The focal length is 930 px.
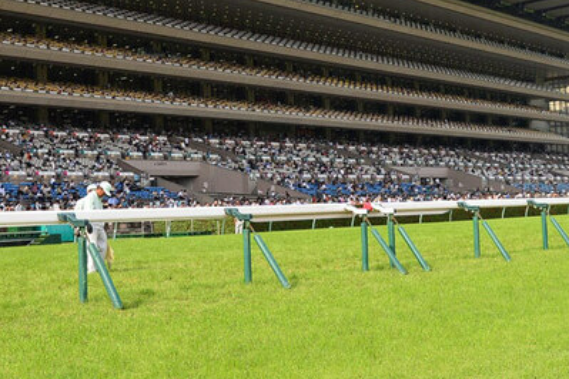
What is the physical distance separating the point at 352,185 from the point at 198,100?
1176 cm

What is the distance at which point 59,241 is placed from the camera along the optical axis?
2707 centimetres

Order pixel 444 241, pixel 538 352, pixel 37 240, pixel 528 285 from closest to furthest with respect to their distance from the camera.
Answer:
pixel 538 352, pixel 528 285, pixel 444 241, pixel 37 240

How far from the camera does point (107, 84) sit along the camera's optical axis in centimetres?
5837

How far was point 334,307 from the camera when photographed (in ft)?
33.1

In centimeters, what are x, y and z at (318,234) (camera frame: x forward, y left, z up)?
(2428, -84, -112)

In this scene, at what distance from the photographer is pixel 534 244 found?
69.1 feet

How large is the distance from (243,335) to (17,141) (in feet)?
135

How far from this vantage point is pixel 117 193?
1683 inches

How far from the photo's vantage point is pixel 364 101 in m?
79.4

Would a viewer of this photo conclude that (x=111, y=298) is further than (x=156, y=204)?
No

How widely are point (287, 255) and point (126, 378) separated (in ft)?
33.7

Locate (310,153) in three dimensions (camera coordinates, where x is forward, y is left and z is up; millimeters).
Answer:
(66235, -1751, 2601)

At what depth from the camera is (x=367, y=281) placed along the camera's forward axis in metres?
12.7

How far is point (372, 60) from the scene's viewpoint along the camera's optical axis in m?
75.0

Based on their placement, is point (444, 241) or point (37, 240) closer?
point (444, 241)

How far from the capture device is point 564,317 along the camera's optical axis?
9.82 m

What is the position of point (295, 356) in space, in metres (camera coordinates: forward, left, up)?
(7.45, -0.08, -1.29)

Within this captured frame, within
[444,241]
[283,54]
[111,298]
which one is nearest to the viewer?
[111,298]

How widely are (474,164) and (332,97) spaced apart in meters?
12.9

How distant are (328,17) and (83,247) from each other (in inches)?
2365

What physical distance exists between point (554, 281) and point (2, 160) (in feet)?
113
